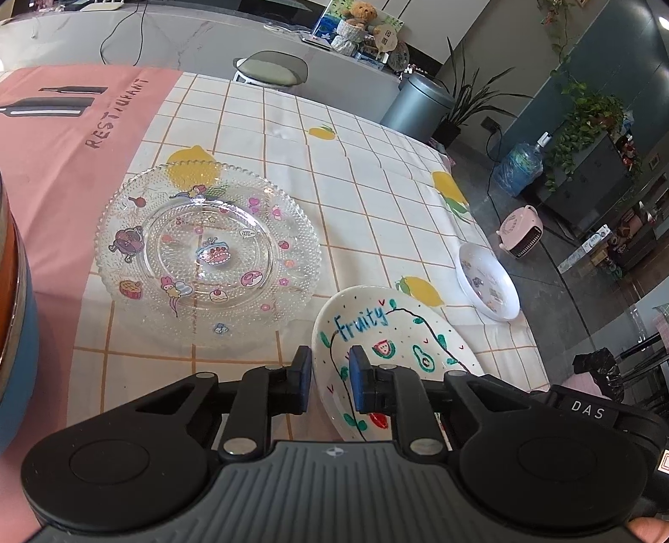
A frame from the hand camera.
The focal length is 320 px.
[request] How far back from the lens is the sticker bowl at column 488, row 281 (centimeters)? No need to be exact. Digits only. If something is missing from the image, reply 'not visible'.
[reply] 32
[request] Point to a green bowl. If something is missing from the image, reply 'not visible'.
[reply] not visible
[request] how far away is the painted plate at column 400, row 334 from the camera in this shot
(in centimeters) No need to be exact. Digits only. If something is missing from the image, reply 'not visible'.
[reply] 20
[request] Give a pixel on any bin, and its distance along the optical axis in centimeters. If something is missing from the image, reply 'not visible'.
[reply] column 417, row 103, 120 cm
